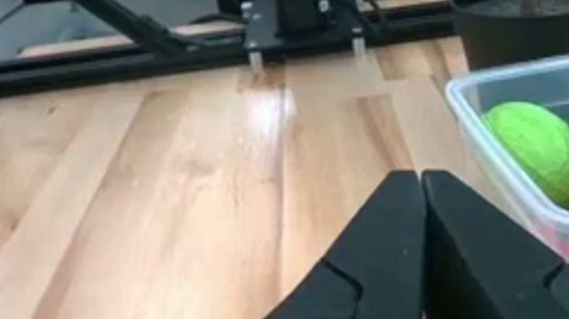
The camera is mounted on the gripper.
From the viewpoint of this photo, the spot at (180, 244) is 46.5cm away.
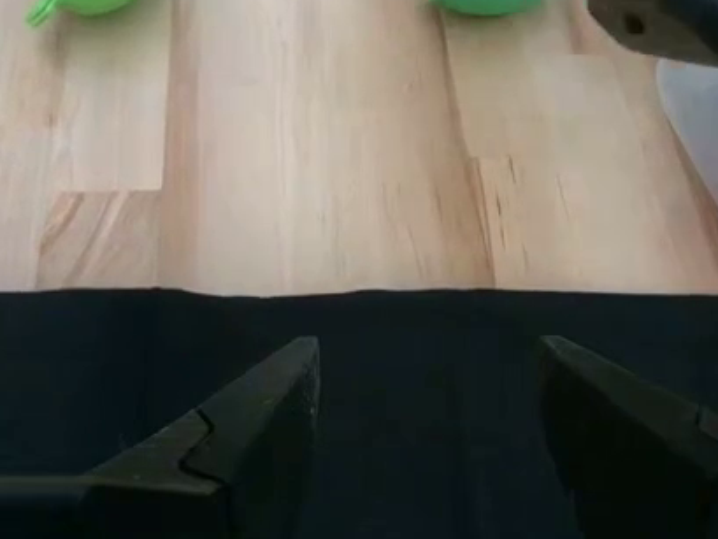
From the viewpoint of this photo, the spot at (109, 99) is 26.2cm away.
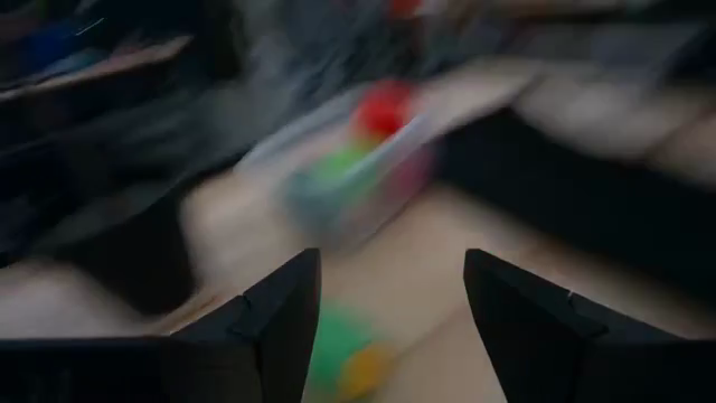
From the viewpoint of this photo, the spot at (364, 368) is 19.8cm away.
